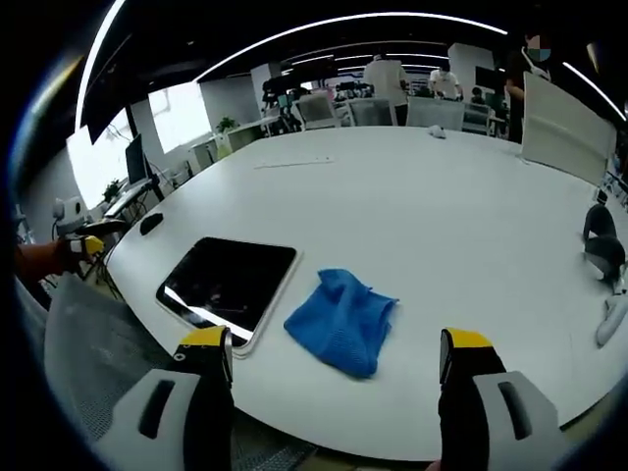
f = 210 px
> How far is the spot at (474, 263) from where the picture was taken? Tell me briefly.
That's 0.21 meters.
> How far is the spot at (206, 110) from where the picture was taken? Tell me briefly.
That's 3.94 meters.
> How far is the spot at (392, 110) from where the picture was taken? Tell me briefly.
That's 1.49 meters.
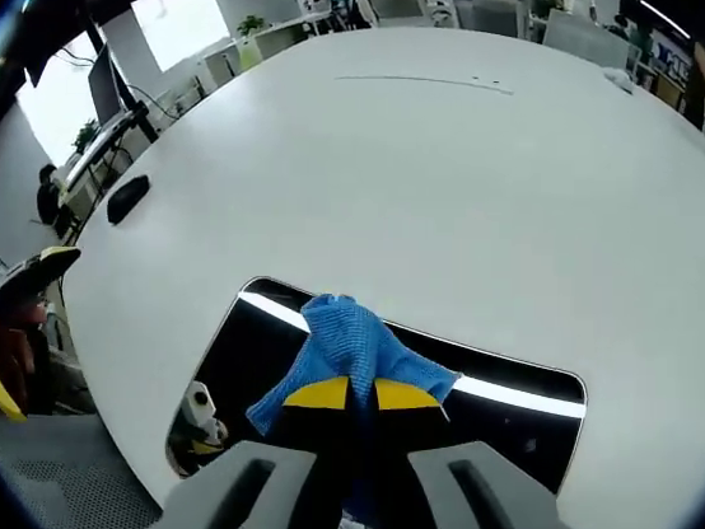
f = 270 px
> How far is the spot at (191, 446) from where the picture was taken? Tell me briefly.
That's 0.12 meters.
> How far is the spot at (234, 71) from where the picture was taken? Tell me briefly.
That's 3.10 meters.
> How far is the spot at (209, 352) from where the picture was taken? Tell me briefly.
That's 0.16 meters.
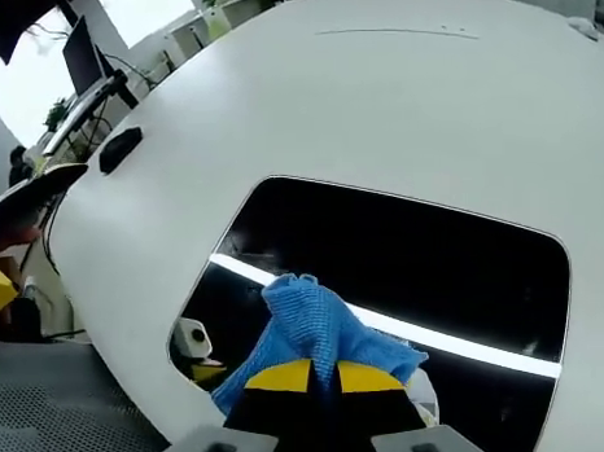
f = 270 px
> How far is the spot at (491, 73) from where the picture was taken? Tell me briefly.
That's 0.23 meters.
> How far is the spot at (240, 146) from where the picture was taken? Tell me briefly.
That's 0.27 meters.
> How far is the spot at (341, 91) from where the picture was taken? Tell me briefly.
That's 0.27 meters.
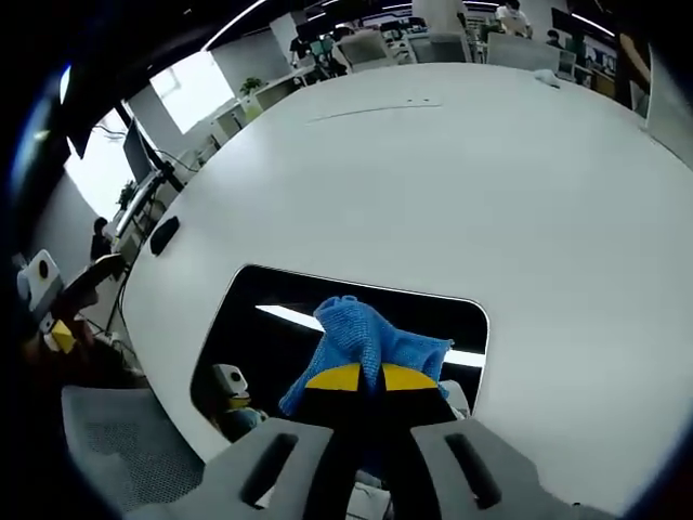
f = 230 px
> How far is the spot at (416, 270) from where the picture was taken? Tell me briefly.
That's 0.16 meters.
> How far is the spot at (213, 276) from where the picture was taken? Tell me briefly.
That's 0.24 meters.
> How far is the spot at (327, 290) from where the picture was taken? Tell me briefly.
That's 0.17 meters.
